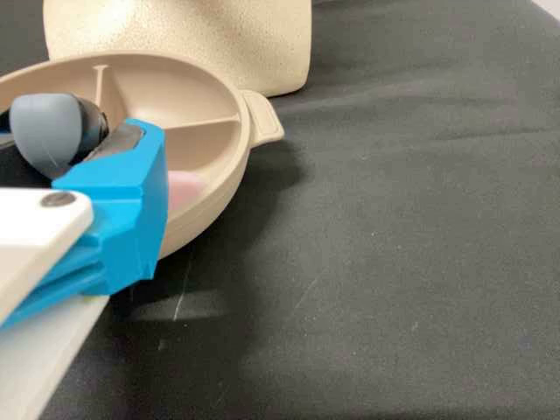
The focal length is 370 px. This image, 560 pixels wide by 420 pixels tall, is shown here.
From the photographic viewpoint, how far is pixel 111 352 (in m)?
0.176

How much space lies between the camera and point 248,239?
21.6 cm

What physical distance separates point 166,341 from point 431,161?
7.73 inches

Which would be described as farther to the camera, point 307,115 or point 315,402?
point 307,115

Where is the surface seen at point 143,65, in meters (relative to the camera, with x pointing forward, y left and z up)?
(0.261, 0.098, 0.096)

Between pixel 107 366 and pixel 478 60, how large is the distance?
0.361 metres

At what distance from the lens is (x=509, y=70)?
0.326 meters

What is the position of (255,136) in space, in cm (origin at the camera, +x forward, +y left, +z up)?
(20.9, 1.7, 3.8)

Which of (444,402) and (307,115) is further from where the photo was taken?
(307,115)

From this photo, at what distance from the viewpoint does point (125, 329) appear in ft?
0.599

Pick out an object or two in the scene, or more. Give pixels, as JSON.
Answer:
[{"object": "spoon", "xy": [52, 127]}]

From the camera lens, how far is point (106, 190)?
2.90 inches

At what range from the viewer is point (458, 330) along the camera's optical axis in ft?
0.585

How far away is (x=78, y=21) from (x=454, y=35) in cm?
33.1

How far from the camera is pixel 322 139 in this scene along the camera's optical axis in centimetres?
27.3

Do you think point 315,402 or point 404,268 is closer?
point 315,402

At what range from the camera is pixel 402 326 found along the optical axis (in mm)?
180

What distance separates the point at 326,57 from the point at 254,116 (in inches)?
6.41
